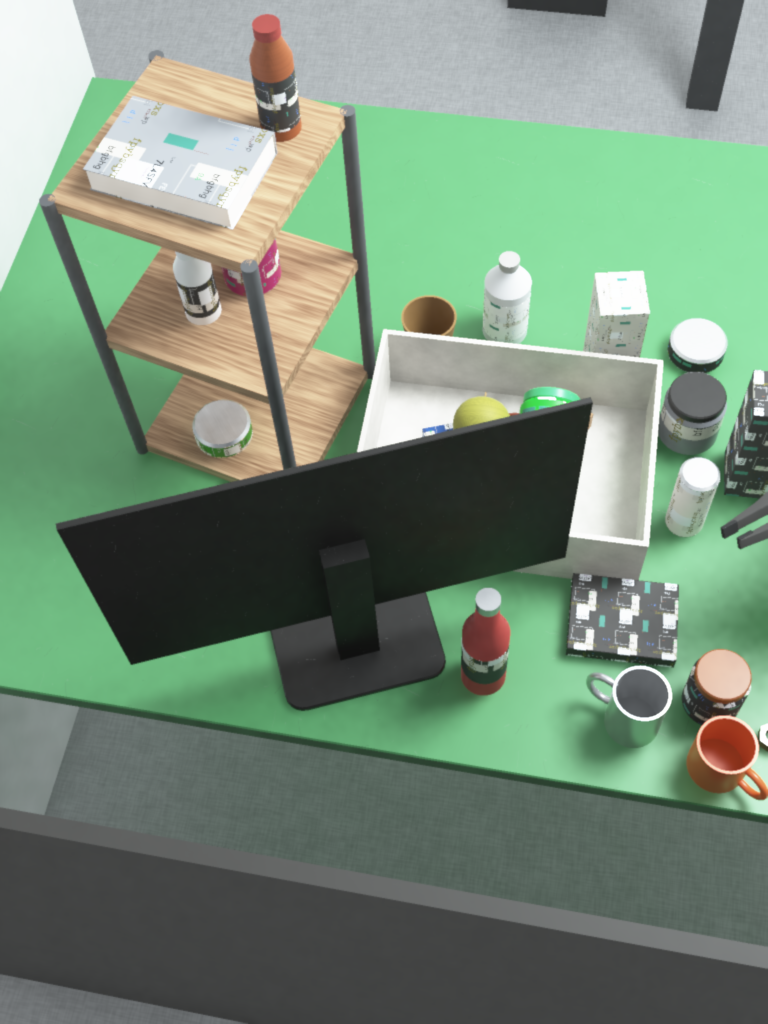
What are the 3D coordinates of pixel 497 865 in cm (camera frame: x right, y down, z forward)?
(22.4, 69.6, 250.1)

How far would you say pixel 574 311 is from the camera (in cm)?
198.8

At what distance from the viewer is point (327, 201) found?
212.5 centimetres

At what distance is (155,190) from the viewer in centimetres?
140.1

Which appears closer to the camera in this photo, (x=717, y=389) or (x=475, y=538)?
(x=475, y=538)

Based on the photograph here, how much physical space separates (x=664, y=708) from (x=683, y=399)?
452 mm

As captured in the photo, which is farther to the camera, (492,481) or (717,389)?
(717,389)

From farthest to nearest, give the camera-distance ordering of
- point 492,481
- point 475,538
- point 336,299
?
point 336,299
point 475,538
point 492,481

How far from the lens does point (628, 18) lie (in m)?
3.692

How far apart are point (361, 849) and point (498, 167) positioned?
133.2 centimetres

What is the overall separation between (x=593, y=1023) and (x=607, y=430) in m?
0.817

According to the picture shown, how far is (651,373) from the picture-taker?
5.930ft

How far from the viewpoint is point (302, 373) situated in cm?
193.0

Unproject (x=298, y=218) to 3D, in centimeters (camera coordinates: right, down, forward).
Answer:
(-14.2, -48.7, 210.9)

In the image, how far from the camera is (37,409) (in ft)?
6.360

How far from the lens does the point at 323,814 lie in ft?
8.419

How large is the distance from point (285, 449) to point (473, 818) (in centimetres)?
115.5
